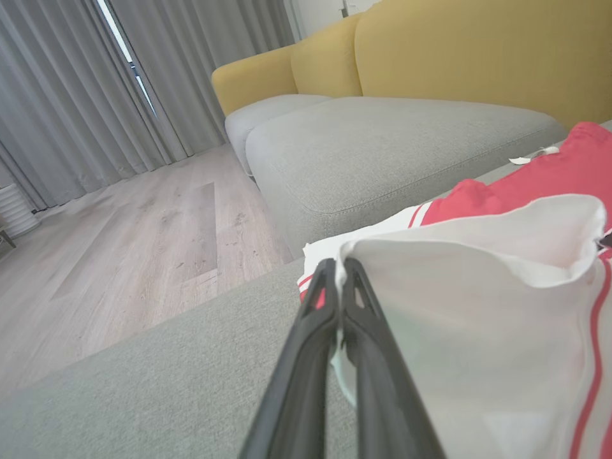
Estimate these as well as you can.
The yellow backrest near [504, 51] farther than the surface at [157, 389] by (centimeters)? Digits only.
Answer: 44.5
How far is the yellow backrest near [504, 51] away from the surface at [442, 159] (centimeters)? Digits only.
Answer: 39.6
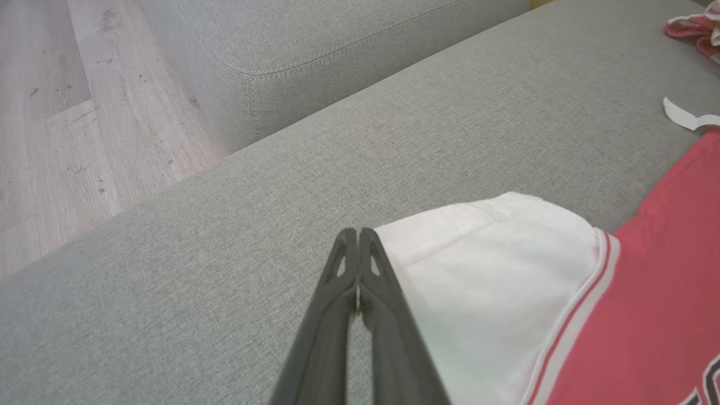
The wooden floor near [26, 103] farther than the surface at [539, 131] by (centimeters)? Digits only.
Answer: 54.1
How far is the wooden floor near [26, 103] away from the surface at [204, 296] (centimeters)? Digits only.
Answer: 109.2
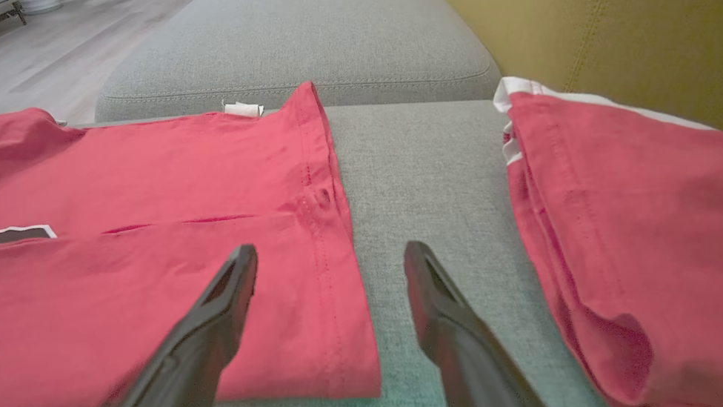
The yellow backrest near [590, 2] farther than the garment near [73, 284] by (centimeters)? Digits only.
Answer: 24.8
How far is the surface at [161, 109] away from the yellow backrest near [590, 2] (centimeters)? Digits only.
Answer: 48.4
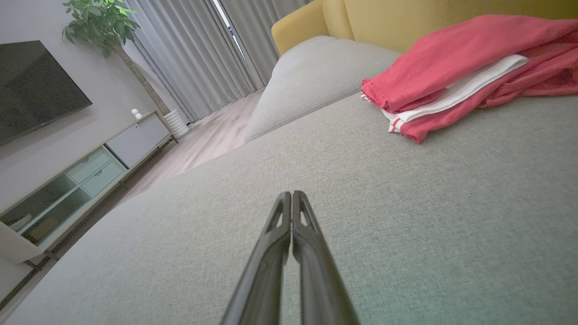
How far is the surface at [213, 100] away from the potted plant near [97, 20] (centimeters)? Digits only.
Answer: 169.2
